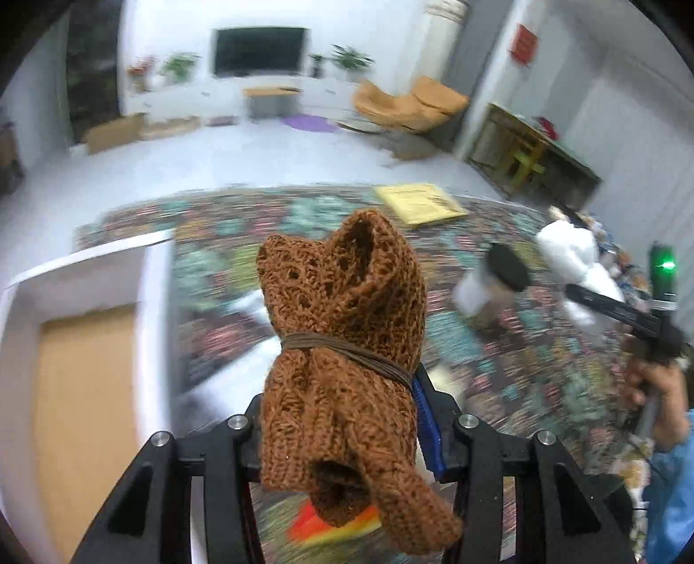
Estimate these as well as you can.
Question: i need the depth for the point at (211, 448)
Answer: Close to 5.9 centimetres.

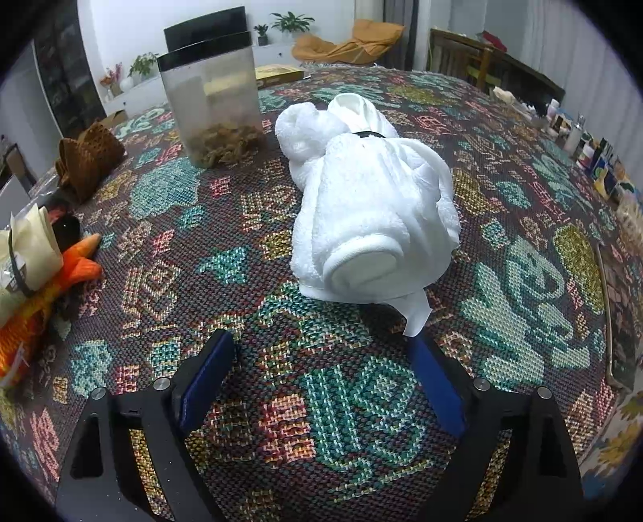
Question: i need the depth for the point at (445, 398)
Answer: Close to 7.0 centimetres.

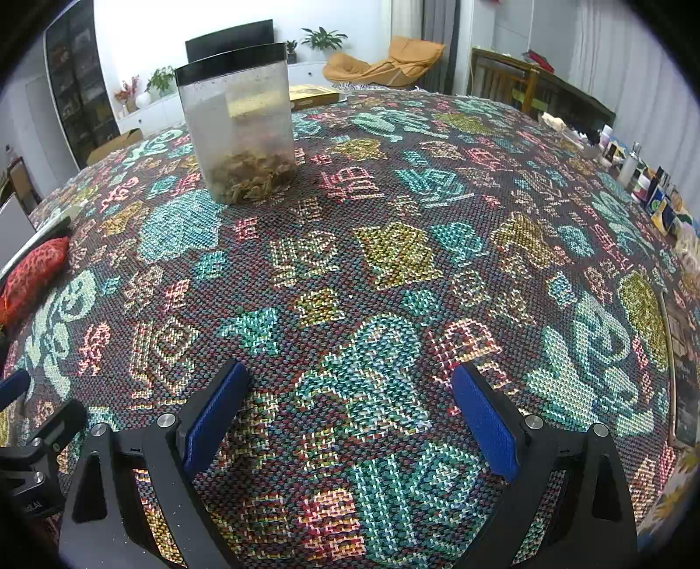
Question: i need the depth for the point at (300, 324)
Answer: Close to 13.1 centimetres.

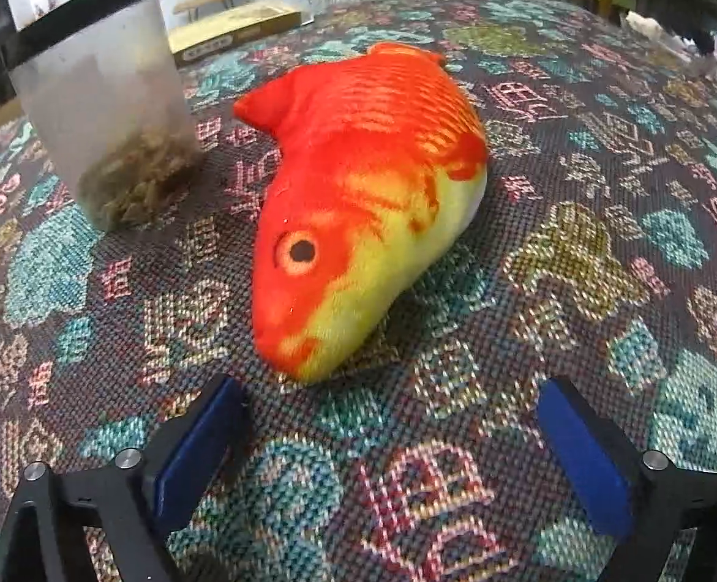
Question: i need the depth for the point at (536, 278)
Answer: Close to 13.0 centimetres.

